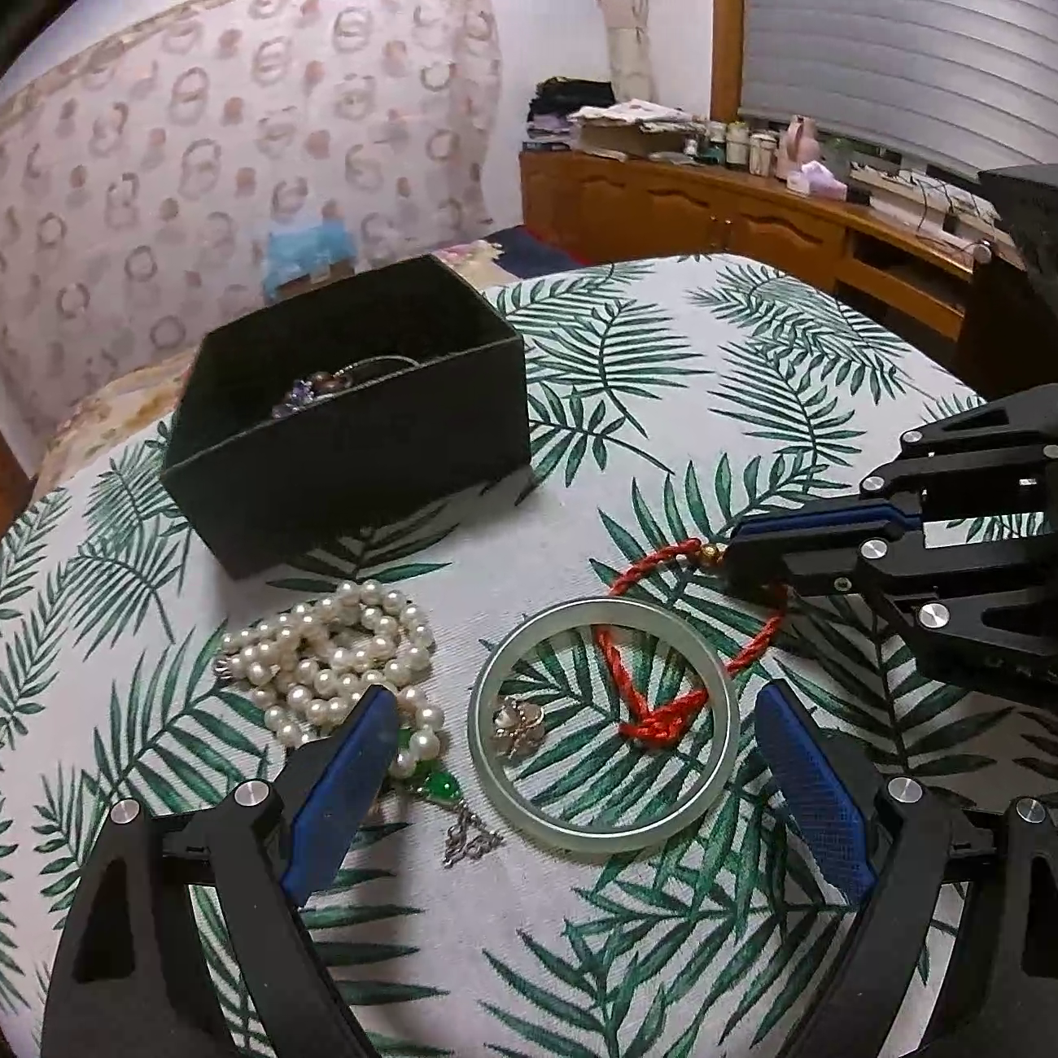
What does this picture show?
Black gripper jaws with blue pads reach over a pearl necklace, a pale green ring-shaped bangle and a red braided cord on a leaf-print cloth, with a black open box behind them.
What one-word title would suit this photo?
Jewelry
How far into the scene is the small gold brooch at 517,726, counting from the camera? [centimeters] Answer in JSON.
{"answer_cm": 12.6}
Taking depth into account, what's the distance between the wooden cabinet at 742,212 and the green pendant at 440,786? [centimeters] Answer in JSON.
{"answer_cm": 149.2}
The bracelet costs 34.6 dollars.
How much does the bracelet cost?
The bracelet costs 34.6 dollars.
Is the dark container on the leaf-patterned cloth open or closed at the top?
It is open at the top.
